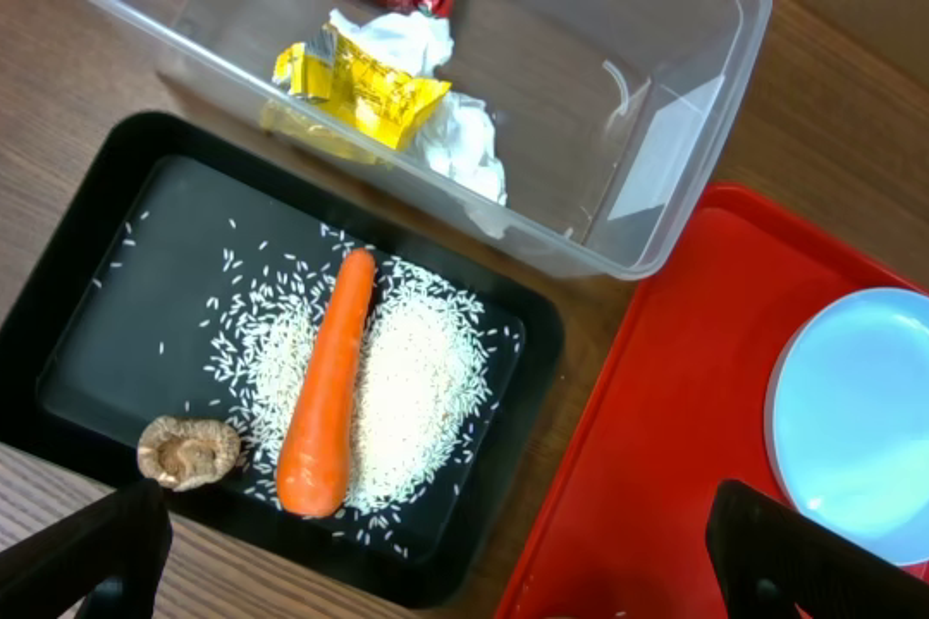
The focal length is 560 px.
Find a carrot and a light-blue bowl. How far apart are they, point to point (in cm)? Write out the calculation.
Carrot: pixel (313, 461), depth ≈ 29.2 cm
Light-blue bowl: pixel (879, 394), depth ≈ 39.5 cm
Difference in the image plane ≈ 38.1 cm
Depth difference = 39.5 - 29.2 = 10.3 cm
Distance = sqrt(difference in the image plane^2 + depth difference^2) = sqrt(38.1^2 + 10.3^2) = 39.5 cm
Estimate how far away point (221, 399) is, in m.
0.323
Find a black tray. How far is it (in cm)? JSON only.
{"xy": [76, 380], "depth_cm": 31.3}
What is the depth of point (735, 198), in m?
0.378
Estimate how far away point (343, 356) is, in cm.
31.3
